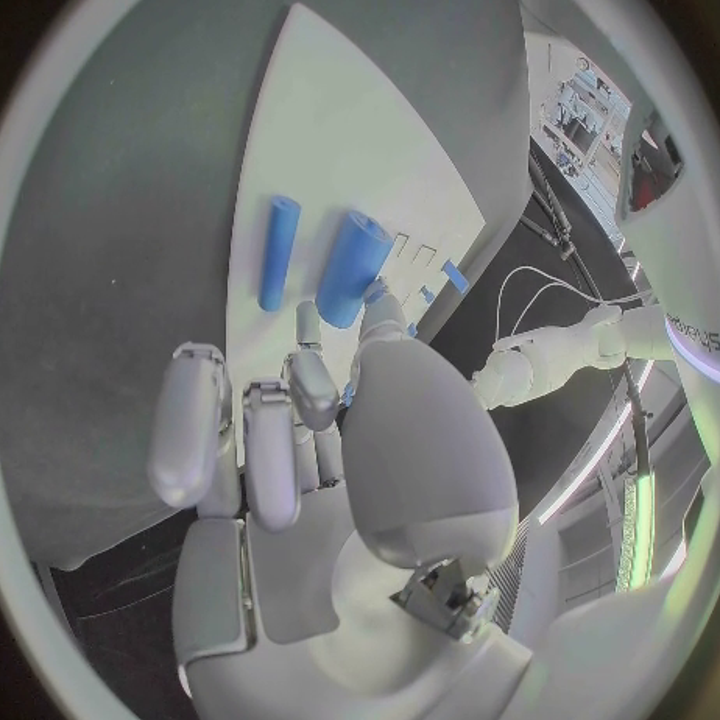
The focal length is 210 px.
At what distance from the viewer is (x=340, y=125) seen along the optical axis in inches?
2.93

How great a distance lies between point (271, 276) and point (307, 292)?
0.048 meters

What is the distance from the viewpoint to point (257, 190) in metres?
0.073

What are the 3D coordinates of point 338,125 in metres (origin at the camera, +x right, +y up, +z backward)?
(-0.009, 0.087, -0.074)

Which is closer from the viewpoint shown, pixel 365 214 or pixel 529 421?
pixel 365 214

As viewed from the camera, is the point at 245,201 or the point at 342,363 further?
the point at 342,363

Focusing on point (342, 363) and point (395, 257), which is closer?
point (395, 257)

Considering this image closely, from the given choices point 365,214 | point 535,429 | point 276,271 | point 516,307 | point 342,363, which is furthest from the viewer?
point 535,429

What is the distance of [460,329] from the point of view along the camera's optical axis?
31.47 inches

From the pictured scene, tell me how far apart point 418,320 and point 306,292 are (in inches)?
12.47

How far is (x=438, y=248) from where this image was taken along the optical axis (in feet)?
0.785

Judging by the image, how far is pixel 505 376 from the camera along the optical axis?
0.333 m

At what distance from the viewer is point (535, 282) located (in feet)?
1.900

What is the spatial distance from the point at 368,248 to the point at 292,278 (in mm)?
49

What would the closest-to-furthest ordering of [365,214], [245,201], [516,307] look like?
[245,201] < [365,214] < [516,307]

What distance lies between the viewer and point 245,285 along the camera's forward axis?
0.335 feet

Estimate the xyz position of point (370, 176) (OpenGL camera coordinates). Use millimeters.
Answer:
(6, 87, -107)

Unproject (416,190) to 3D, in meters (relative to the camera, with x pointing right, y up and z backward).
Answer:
(0.045, 0.106, -0.142)

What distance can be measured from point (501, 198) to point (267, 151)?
402 mm

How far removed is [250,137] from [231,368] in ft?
0.390

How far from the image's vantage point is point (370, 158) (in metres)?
0.098

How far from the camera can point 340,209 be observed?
11.1 centimetres

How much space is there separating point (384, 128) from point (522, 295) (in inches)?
31.03
